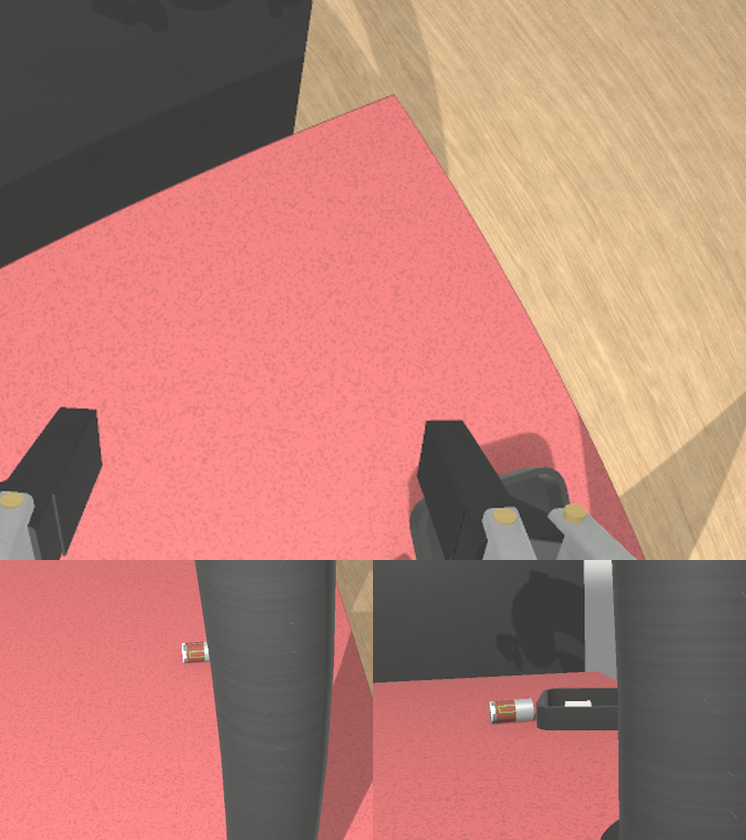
**Determine whether point (326,152) or point (718,538) is closer to the camera.**
Point (326,152)

**Camera-wise, point (611,82) or point (101,30), which is closer?**
Point (101,30)

**Would you say point (303,456) sits under 80 cm away from the camera?**
Yes

**I want to know how far point (284,345) is from the camera.**
Approximately 44.7 cm

**Could you estimate how far point (20,333) is from the camera?**
Approximately 41.0 cm

